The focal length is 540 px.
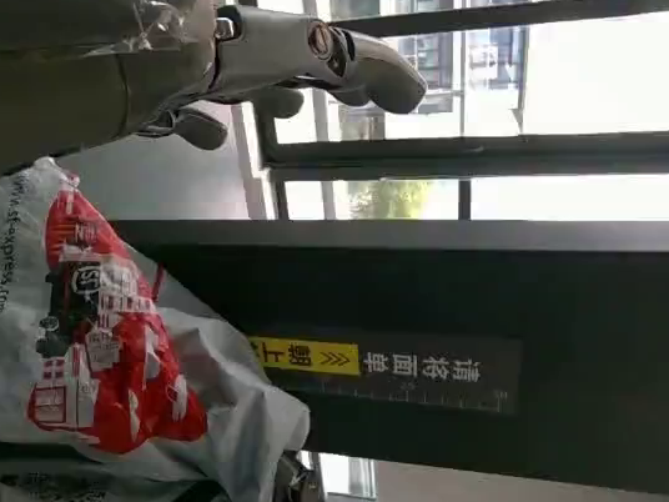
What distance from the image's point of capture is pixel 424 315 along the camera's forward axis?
0.918 ft

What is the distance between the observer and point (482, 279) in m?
0.263

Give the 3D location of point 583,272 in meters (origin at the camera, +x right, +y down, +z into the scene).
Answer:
(0.112, 0.010, 0.251)

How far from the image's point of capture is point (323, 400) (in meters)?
0.321

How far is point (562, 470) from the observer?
300mm

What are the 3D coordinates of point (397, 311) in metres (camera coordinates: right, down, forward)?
(0.032, 0.031, 0.283)

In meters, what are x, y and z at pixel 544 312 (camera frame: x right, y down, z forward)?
(0.100, 0.030, 0.264)

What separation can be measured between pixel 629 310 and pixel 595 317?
0.014 metres

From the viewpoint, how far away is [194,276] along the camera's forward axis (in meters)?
0.307

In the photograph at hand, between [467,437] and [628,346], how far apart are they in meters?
0.099

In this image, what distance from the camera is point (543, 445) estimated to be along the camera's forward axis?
0.970 ft

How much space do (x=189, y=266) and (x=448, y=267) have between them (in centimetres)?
14.5

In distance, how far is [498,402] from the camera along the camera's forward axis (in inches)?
11.45

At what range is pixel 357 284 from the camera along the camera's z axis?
282 mm

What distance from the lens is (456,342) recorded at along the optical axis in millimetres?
282

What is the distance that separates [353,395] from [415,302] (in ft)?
0.243

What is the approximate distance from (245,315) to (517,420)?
15.9 cm

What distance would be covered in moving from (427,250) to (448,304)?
0.031 meters
